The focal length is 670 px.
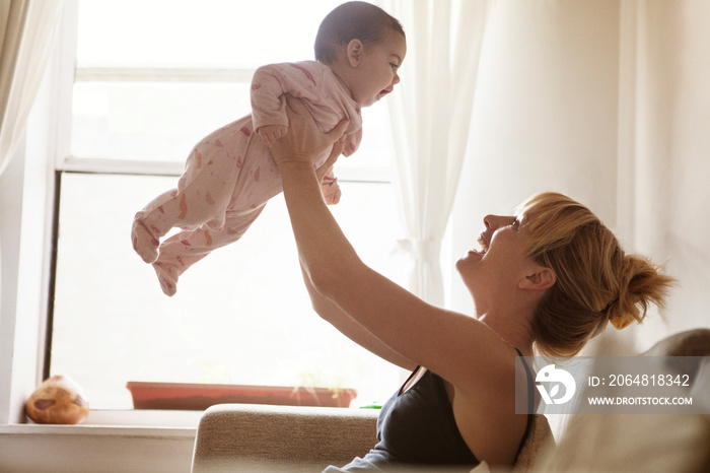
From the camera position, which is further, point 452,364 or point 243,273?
point 243,273

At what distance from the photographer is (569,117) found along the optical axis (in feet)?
8.36

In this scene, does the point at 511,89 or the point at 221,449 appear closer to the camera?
the point at 221,449

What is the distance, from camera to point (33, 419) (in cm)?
266

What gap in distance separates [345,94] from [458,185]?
4.61ft

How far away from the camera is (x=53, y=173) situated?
9.55ft

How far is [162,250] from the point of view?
1521 mm

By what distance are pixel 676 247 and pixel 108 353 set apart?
7.43 ft

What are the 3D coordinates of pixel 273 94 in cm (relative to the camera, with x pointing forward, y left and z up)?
(134, 16, 28)

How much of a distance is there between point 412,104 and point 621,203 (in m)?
0.86

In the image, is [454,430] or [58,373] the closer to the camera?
[454,430]

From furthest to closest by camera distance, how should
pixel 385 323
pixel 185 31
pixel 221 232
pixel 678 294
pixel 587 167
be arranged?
pixel 185 31 → pixel 587 167 → pixel 678 294 → pixel 221 232 → pixel 385 323

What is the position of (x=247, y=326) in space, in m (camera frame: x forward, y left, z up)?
(2.91, 0.47, -0.39)

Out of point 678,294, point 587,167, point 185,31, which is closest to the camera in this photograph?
point 678,294

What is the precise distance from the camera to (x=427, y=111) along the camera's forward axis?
2.60m

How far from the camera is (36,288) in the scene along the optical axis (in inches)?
111

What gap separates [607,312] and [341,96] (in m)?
0.73

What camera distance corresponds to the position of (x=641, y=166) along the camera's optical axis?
88.0 inches

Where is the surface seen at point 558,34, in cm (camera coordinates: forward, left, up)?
(259, -79, 79)

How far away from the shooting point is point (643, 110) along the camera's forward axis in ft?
7.36

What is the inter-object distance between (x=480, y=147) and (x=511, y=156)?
142 mm

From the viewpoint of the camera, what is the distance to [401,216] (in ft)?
8.63

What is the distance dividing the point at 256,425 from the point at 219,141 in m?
0.87
